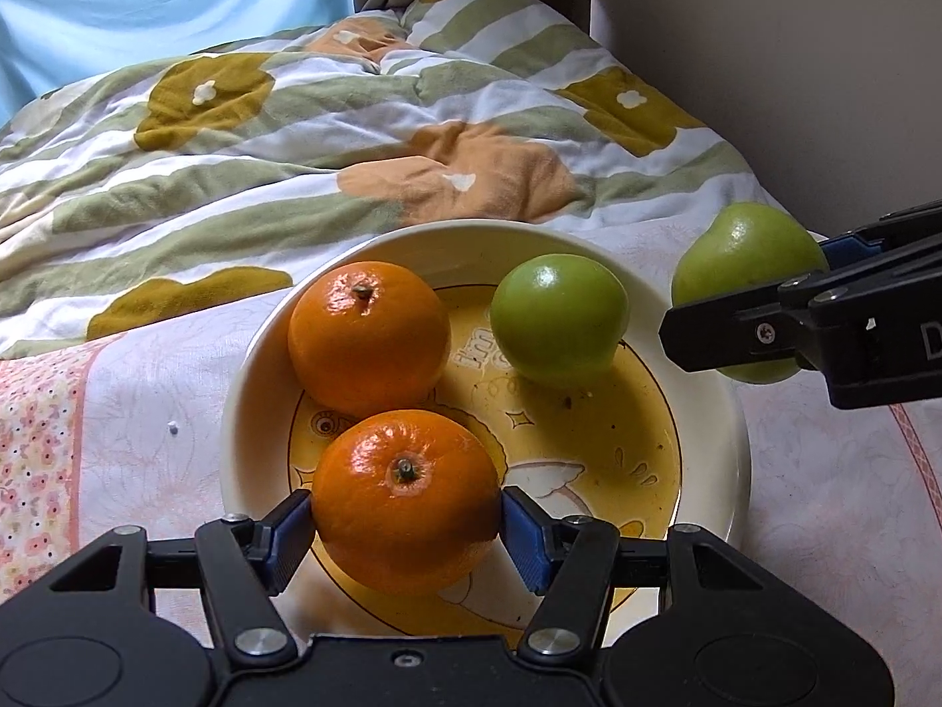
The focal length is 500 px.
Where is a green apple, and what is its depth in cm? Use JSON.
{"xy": [559, 321], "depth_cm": 17.3}
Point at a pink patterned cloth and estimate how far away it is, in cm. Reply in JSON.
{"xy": [17, 431], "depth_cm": 21.0}
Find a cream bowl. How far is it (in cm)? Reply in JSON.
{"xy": [725, 457], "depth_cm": 16.2}
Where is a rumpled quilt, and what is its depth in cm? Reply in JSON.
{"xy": [283, 145], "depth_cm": 60.8}
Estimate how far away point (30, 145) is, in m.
0.72
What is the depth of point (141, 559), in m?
0.08
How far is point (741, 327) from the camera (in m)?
0.09
